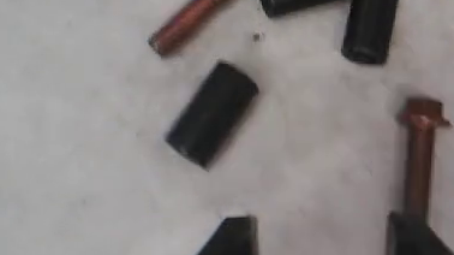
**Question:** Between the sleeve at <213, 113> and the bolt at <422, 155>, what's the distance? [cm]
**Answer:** About 7.7 cm, straight-line.

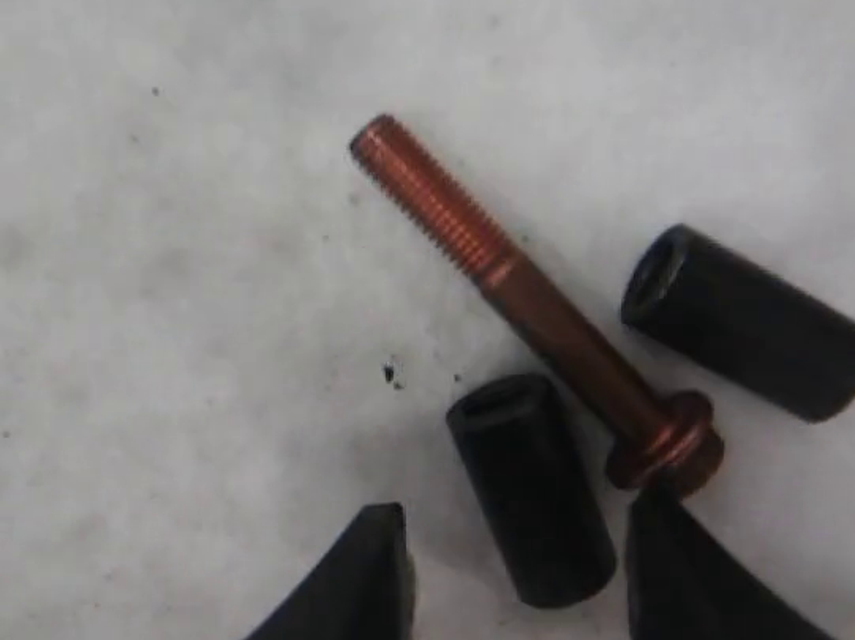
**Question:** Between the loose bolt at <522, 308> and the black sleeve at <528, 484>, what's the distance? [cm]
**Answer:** About 2.4 cm, straight-line.

